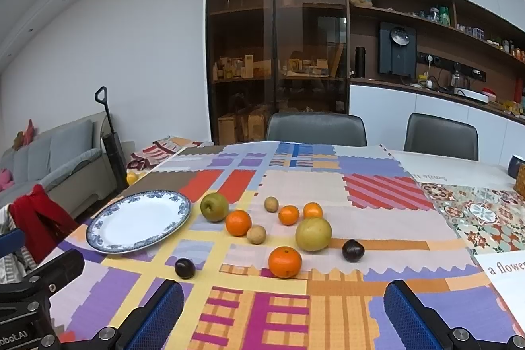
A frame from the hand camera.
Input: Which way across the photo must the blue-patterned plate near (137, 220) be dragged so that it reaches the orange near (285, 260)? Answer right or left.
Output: right
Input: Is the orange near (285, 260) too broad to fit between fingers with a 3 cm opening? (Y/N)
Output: Y
